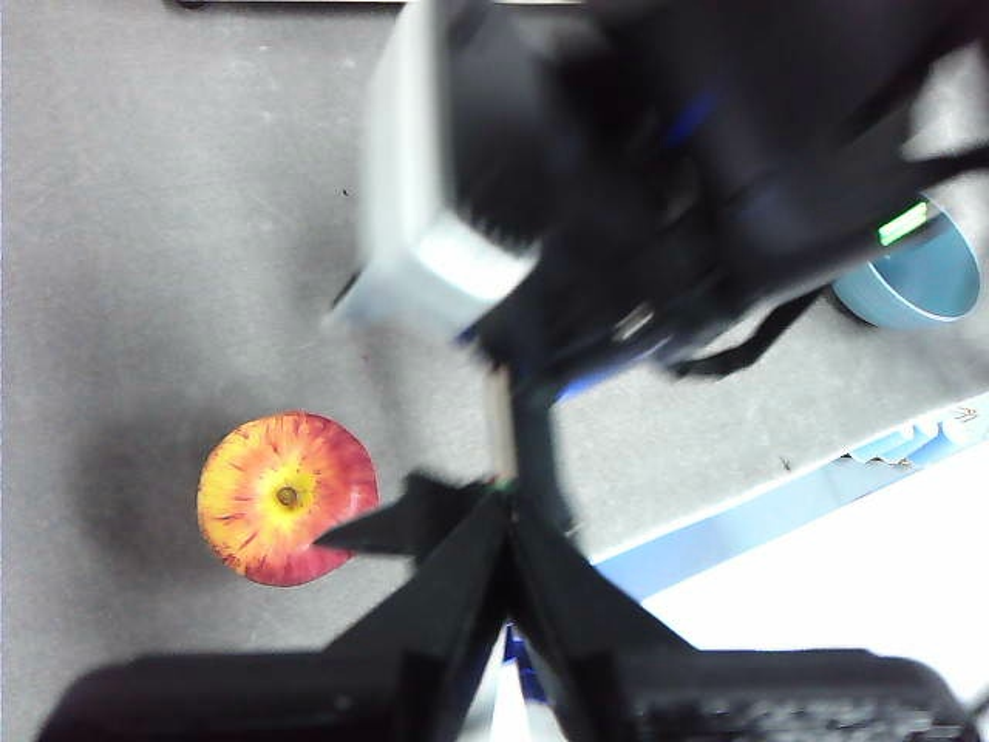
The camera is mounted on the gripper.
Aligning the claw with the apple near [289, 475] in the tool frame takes 8.9 cm to the left and 6.8 cm down.
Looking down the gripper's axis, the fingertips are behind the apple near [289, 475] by 14.7 cm.
